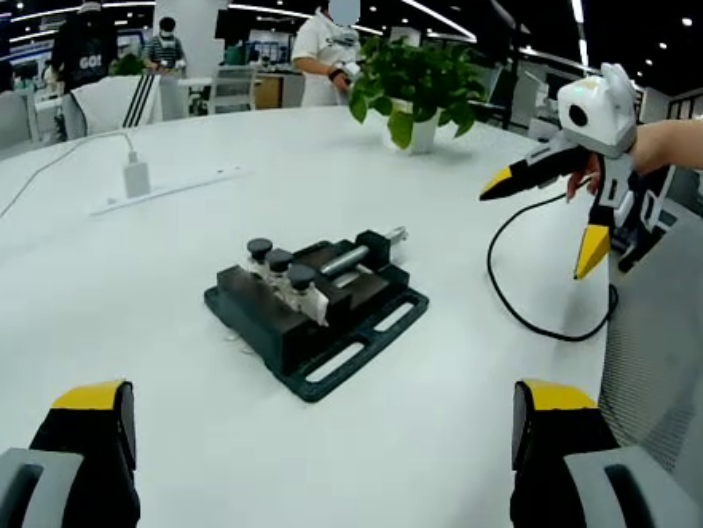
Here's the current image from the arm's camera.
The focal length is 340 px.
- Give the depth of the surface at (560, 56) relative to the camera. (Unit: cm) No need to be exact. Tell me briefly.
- Roughly 439 cm from the viewpoint.
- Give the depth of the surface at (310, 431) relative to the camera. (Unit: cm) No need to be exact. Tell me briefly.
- Roughly 19 cm from the viewpoint.
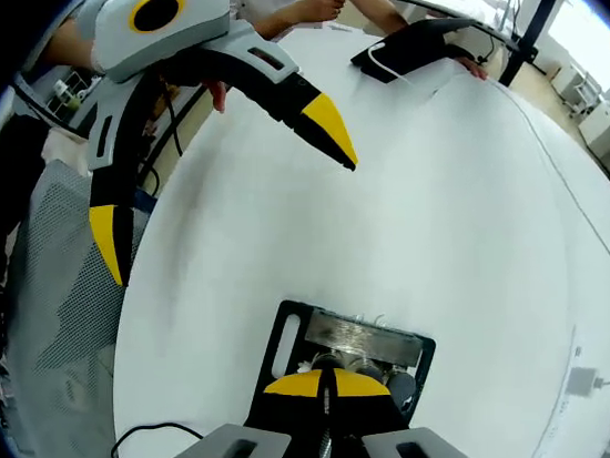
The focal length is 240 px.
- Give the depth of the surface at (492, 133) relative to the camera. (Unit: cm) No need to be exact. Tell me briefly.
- Roughly 24 cm from the viewpoint.
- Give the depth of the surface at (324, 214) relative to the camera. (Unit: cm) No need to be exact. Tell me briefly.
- Roughly 21 cm from the viewpoint.
